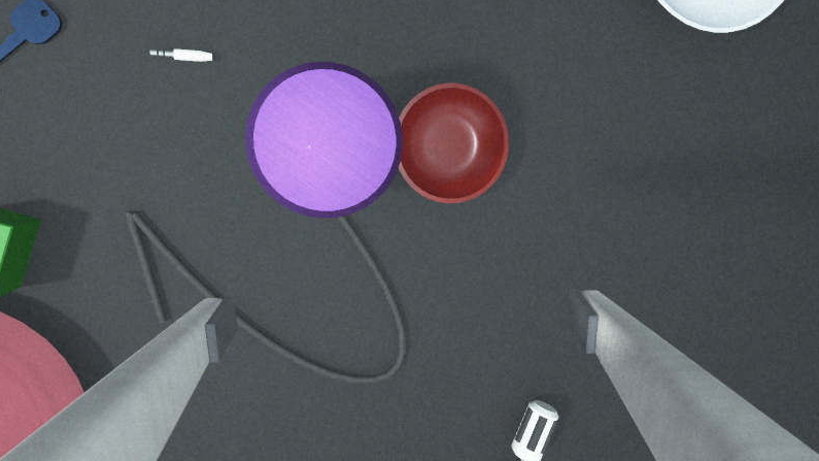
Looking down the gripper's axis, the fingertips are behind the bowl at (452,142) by 239 mm.
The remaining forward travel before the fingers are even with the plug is 218 mm.
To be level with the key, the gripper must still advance 209 mm.
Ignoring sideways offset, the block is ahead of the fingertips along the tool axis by 158 mm.
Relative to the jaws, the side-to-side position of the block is 220 mm left.
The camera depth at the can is 256 mm.
